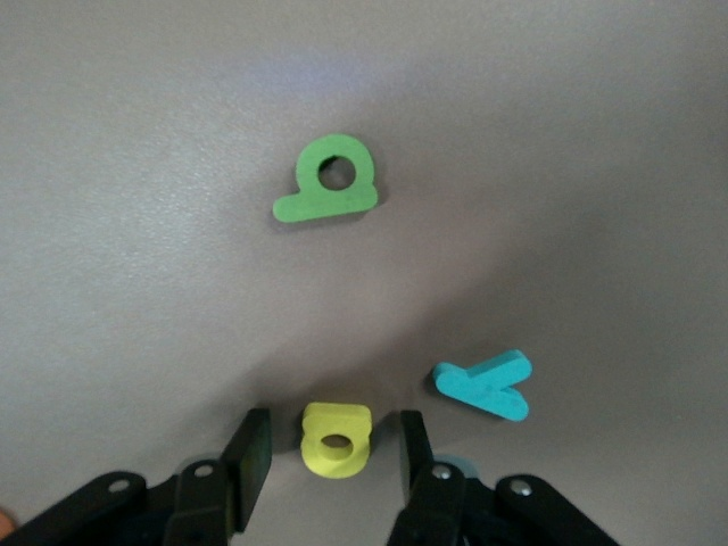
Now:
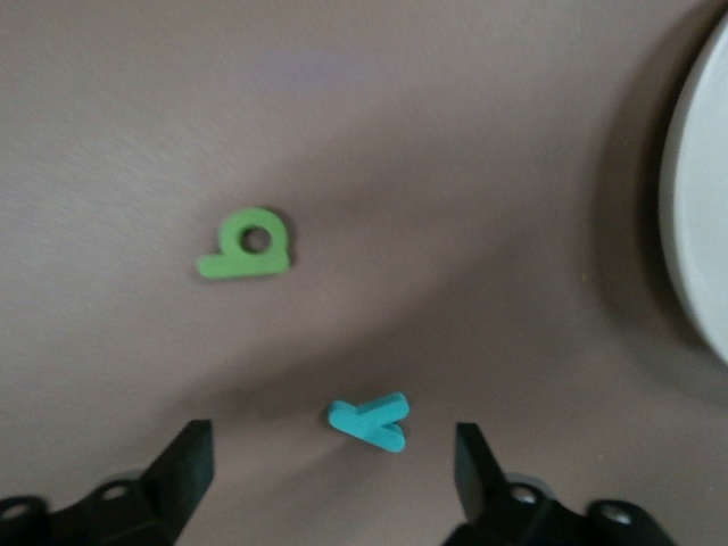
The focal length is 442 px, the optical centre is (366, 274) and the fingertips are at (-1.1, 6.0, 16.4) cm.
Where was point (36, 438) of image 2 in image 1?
[123, 414]
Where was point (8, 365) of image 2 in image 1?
[86, 338]
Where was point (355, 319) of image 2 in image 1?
[459, 263]
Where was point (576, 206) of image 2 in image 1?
out of view
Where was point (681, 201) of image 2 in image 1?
out of view
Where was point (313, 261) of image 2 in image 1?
[405, 194]
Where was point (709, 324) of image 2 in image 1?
out of view
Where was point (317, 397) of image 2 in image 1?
[420, 359]
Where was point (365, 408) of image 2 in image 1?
[477, 371]
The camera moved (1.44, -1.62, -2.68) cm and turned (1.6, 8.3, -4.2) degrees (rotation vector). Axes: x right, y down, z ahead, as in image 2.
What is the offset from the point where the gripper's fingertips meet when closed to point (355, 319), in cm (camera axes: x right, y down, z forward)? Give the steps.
In image 1: (459, 263)
Lens distortion: small
With the camera's turn undone = (459, 263) rotated by (-1.6, -8.3, 4.2) degrees = (394, 280)
Parallax in x = 394 - 355 = 39 px
Pixels from centre = 394 - 366 = 28 px
Depth = (focal length * move right - pixels from centre * move ahead) / parallax = (442 * 1.44 - 28 * (-2.68)) / 39 = (636.48 - (-75.04)) / 39 = 711.52 / 39 = 18.2 cm
Right of the camera = (x - centre x) * depth / focal length = (355 - 366) * 18.2 / 442 = -0.5 cm
Down from the camera = (y - centre y) * depth / focal length = (319 - 274) * 18.2 / 442 = 1.9 cm
From the fingertips = (right, down, depth) - fingertips = (-0.5, 1.9, 18.2) - (-1.1, 6.0, 16.4) = (0.6, -4.1, 1.8) cm
Between the fingers? no
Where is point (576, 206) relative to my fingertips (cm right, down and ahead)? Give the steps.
In image 1: out of view, so can't triangulate
Depth: about 18.3 cm
Right of the camera = (x - centre x) * depth / focal length = (576 - 366) * 18.3 / 442 = 8.7 cm
Down from the camera = (y - centre y) * depth / focal length = (206 - 274) * 18.3 / 442 = -2.8 cm
From the fingertips = (right, down, depth) - fingertips = (8.7, -2.8, 18.3) - (-1.1, 6.0, 16.4) = (9.8, -8.8, 1.9) cm
Between the fingers? no
